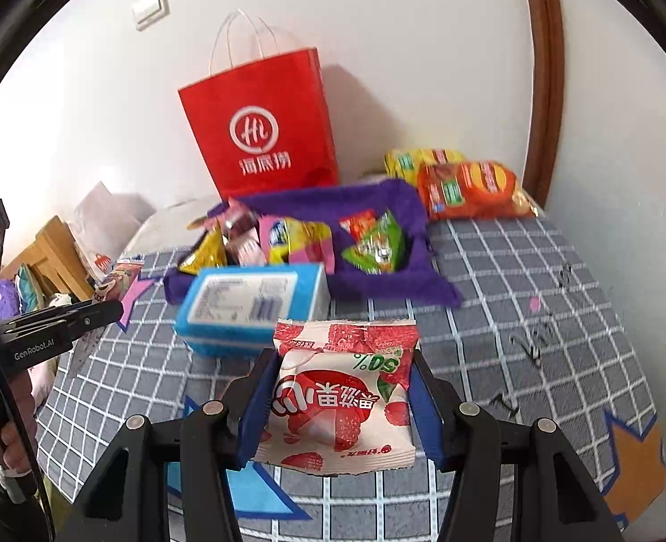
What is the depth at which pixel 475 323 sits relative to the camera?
26.0 centimetres

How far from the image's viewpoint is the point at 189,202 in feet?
1.991

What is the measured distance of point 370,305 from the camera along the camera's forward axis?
30.4 cm

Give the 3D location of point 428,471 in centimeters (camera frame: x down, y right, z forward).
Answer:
(15.9, 7.5, 16.6)

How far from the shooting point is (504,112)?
1.448ft

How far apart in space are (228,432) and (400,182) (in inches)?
16.35

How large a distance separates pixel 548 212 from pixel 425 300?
50.6 centimetres

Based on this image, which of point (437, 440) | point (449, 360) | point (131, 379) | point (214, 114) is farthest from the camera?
point (214, 114)

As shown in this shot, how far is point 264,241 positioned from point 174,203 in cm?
46.1

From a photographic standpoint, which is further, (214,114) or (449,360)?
(214,114)

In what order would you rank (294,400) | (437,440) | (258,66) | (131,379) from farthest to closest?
1. (258,66)
2. (131,379)
3. (294,400)
4. (437,440)

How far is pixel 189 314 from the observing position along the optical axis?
0.853 ft

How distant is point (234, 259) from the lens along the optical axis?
382mm

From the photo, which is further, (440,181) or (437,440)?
(440,181)

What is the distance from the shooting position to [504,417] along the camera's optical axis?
0.183 metres

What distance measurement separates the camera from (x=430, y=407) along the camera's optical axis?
7.6 cm

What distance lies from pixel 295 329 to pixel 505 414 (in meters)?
0.207

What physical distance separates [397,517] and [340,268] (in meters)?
0.284

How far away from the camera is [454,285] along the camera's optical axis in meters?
0.300

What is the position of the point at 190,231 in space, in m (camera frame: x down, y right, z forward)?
(-0.083, -0.288, 0.502)

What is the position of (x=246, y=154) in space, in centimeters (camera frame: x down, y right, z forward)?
(-20.1, -14.9, 43.0)

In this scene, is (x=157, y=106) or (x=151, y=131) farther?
(x=151, y=131)
